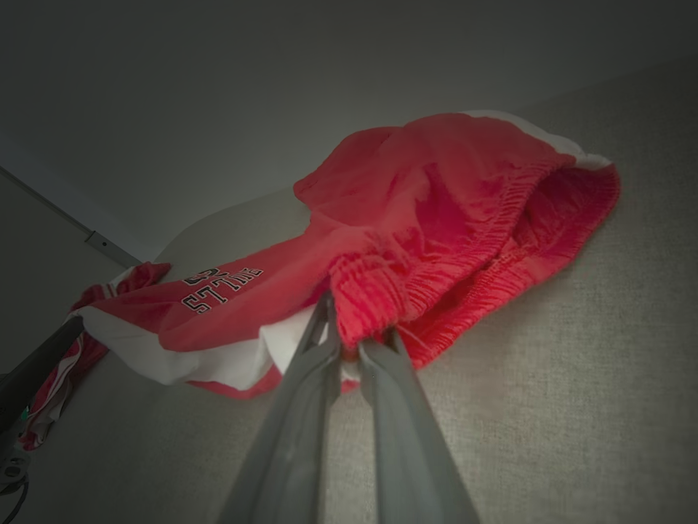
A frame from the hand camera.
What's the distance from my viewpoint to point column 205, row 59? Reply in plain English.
516 millimeters.
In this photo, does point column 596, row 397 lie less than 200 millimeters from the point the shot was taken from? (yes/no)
Yes
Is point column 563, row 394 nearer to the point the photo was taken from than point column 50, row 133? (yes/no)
Yes
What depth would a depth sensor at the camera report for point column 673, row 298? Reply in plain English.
Around 106 millimeters.
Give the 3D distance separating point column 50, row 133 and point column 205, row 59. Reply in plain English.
My estimate is 449 millimeters.
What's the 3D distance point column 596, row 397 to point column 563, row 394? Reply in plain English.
9 millimeters or so.
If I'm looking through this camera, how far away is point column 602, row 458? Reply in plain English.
Somewhere near 100 millimeters.
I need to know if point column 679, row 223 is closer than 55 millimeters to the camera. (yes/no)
No
